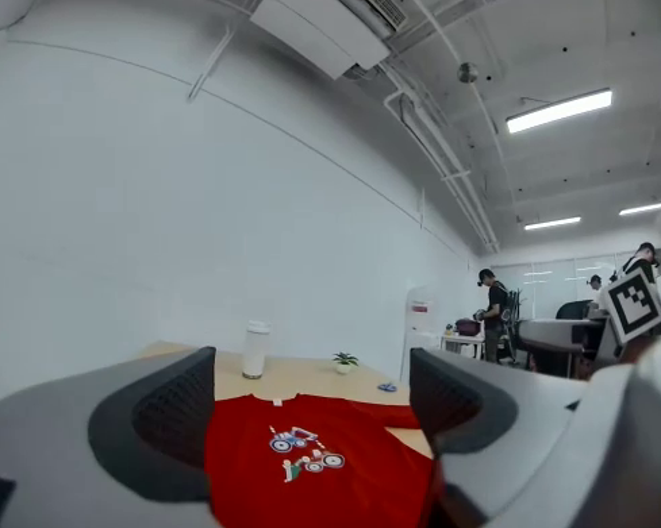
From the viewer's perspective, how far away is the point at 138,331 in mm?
652

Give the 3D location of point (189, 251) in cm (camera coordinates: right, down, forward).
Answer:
(-65.7, -5.2, 83.1)

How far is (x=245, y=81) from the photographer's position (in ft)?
3.35

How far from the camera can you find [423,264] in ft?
7.99

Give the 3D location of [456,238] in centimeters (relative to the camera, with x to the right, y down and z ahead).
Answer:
(239.5, -46.6, 357.1)

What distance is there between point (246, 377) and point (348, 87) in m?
2.63

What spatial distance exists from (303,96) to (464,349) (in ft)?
15.40

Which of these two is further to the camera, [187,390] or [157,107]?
[157,107]

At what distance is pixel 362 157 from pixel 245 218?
1.32 m

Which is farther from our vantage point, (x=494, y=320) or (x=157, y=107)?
(x=494, y=320)

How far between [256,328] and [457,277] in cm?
378.7

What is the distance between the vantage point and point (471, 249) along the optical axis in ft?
14.50

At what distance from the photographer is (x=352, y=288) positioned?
1.54 meters

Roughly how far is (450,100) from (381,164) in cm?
147.0

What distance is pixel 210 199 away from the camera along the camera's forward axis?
2.954 feet

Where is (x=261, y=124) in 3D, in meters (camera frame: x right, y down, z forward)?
(-0.434, -0.898, 1.104)

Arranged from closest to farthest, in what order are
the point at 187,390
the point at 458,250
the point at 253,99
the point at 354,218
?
the point at 187,390
the point at 253,99
the point at 354,218
the point at 458,250

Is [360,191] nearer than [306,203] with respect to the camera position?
No

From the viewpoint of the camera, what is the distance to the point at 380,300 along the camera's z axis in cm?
177.2

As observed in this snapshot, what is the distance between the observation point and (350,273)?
154.3 centimetres

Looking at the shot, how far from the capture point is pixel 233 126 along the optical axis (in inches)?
38.43

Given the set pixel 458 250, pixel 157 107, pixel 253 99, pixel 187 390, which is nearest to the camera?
pixel 187 390

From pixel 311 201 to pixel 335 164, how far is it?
1.503ft
